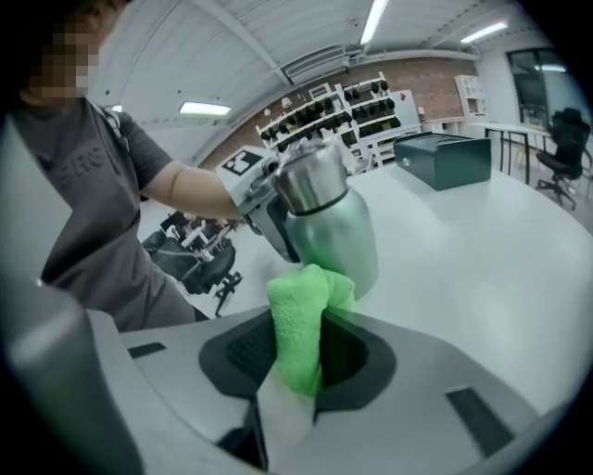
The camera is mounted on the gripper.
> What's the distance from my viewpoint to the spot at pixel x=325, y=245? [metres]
0.11 meters.
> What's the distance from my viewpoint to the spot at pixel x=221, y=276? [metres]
1.18 meters.
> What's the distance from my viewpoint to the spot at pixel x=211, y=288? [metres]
1.27 meters.
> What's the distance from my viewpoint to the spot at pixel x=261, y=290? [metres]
0.21 meters.
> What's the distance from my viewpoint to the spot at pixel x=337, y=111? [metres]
2.34 meters.
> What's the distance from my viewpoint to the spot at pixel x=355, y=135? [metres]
2.59 meters.
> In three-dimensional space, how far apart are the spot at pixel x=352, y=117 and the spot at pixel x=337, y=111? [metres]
The distance is about 0.34 meters.
